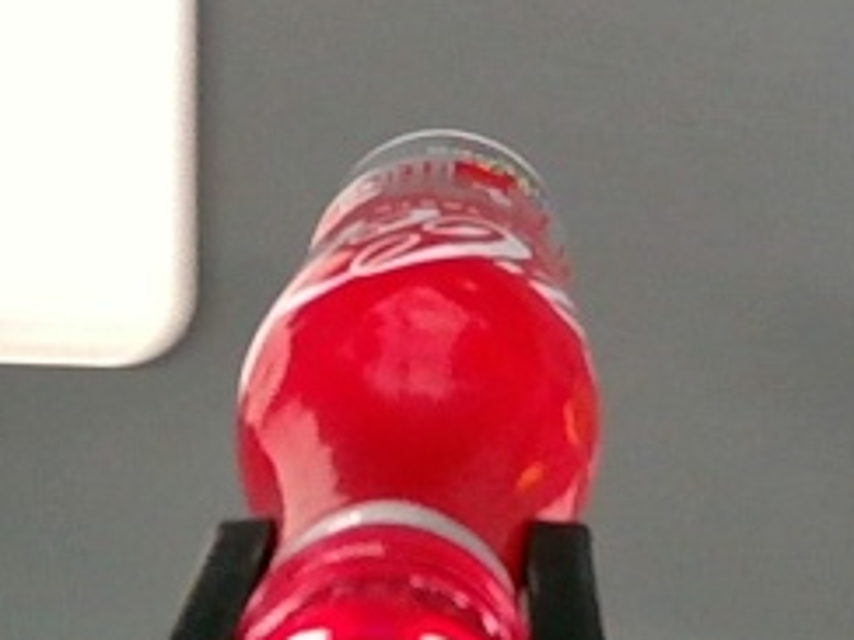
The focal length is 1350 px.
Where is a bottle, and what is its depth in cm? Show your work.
Location: (418, 421)
Endpoints: (250, 500), (565, 519)
Apparent size = √((565 - 250)² + (519 - 500)²) = 316 px
True size ≈ 3.8 cm
Distance = focal length · true size / apparent size = 1350 · 3.8 / 316 = 16.2 cm
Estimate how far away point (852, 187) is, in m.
0.58
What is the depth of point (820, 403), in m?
0.59
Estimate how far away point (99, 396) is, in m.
0.59
